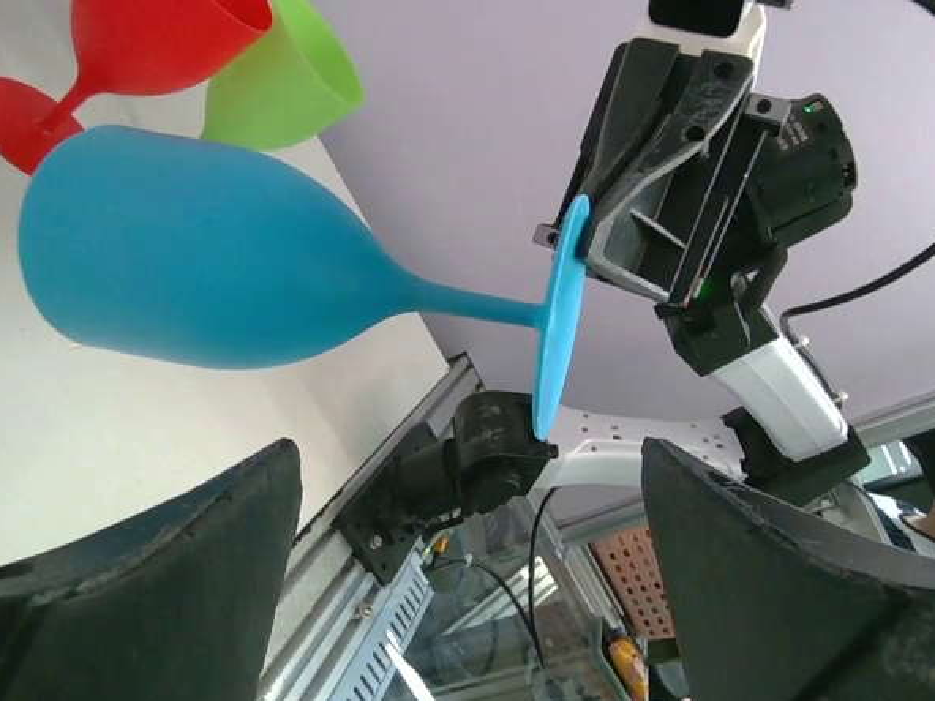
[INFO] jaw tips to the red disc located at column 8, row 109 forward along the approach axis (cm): 28.7
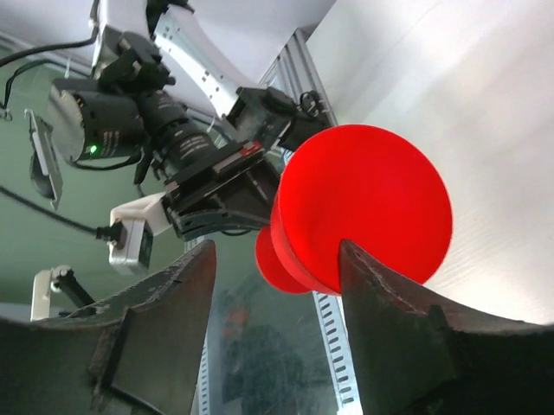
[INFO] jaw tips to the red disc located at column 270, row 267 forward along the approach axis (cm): 6.6
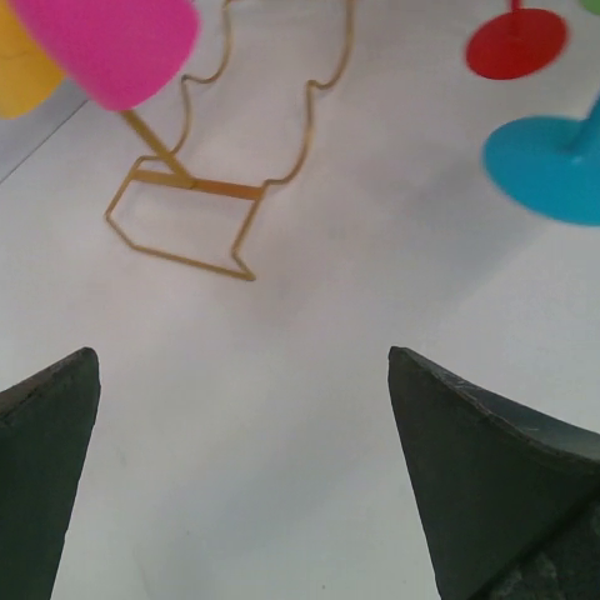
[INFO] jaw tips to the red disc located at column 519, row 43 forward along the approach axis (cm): 33.2
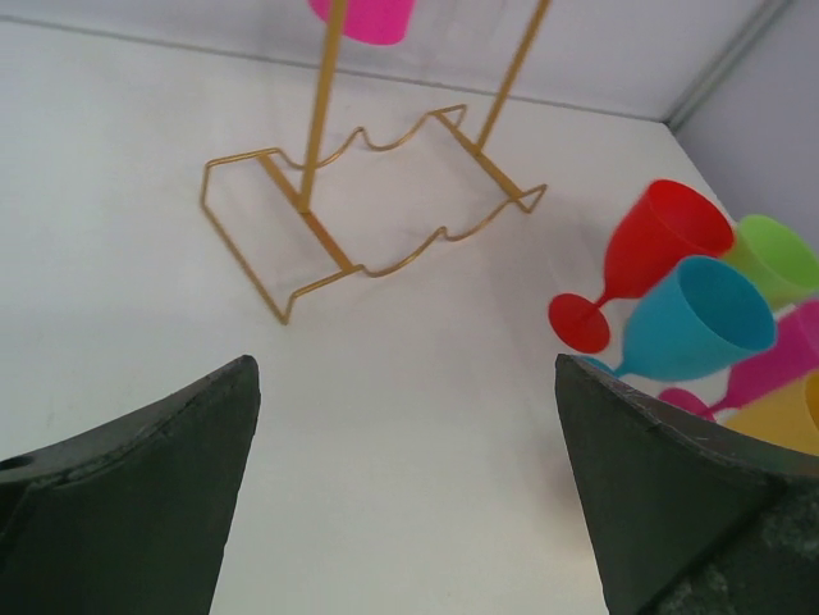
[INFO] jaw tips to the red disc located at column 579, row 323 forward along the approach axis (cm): 24.5
